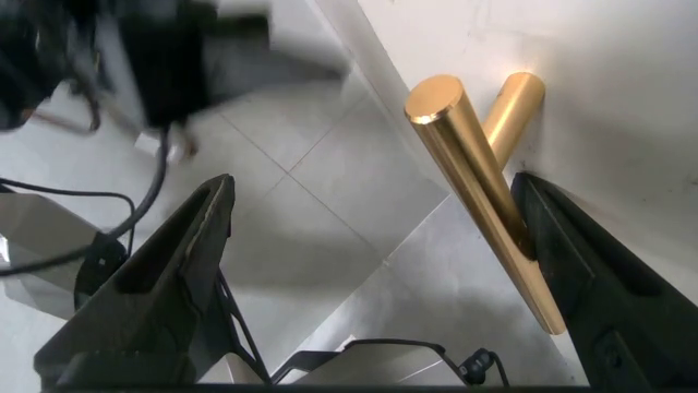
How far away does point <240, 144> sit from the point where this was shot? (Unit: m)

About 0.598 m

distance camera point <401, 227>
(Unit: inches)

About 33.3 in

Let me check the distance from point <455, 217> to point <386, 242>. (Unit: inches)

About 6.8 in

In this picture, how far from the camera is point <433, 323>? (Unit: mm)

About 763 mm

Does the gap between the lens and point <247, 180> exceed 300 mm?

Yep

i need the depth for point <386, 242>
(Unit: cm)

About 85.9 cm

